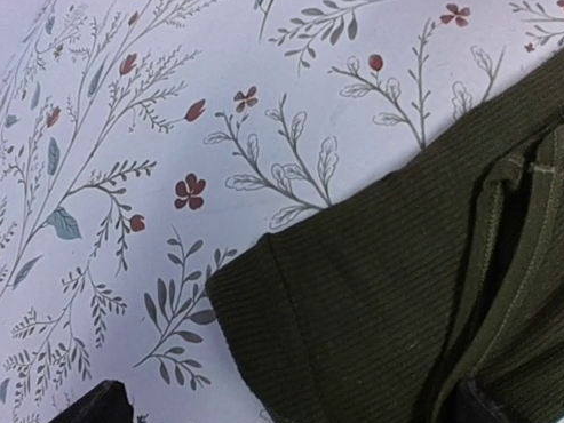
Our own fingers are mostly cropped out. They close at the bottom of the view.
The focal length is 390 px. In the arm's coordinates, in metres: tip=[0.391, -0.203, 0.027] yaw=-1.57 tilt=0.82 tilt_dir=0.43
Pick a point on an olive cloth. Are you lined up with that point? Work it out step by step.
Olive cloth: pixel (495, 262)
Spot straight below the gripper: (311, 397)
Offset right in the picture ≈ 0.055 m
Offset up in the picture ≈ 0.037 m
Picture right, in the arm's axes = (cos(yaw), sin(yaw)) = (cos(-1.57), sin(-1.57)) = (0.001, -1.000)
Picture up, in the arm's axes = (-sin(yaw), cos(yaw)) = (1.000, 0.001)
Move = offset right · picture right + offset up · picture up = 0.055 · (0.001, -1.000) + 0.037 · (1.000, 0.001) = (0.037, -0.055) m
New position = tip + move = (0.391, -0.203) + (0.037, -0.055) = (0.428, -0.258) m
Distance to move = √(0.037² + (-0.055)²) = 0.066 m
Lined up (within 0.02 m)? 0.066 ≥ 0.02, so no
